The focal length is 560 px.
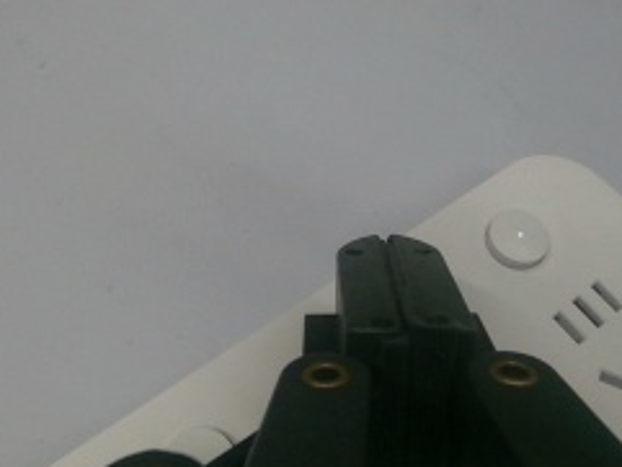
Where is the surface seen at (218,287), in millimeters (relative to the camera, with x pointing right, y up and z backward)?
(-25, -14, -149)

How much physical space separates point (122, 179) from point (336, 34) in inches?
3.53

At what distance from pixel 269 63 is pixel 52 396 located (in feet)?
0.396

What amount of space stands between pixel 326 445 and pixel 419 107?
144 millimetres

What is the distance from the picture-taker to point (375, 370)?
77 mm

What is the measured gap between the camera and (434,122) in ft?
0.593

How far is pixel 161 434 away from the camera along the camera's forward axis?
0.087m

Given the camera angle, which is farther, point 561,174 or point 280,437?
point 561,174

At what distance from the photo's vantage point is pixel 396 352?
0.076 meters

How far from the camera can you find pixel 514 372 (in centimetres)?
7.2

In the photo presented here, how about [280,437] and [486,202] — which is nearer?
[280,437]

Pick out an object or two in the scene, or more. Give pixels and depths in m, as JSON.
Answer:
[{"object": "round button", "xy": [522, 238], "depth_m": 0.126}]

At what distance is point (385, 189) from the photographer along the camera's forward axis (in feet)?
0.548

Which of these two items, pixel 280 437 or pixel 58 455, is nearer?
pixel 280 437

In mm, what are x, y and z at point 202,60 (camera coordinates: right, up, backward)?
(-36, 58, -189)

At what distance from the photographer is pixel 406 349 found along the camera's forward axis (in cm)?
7.6

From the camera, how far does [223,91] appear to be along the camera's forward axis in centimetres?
18.3

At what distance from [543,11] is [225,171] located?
13.8 centimetres
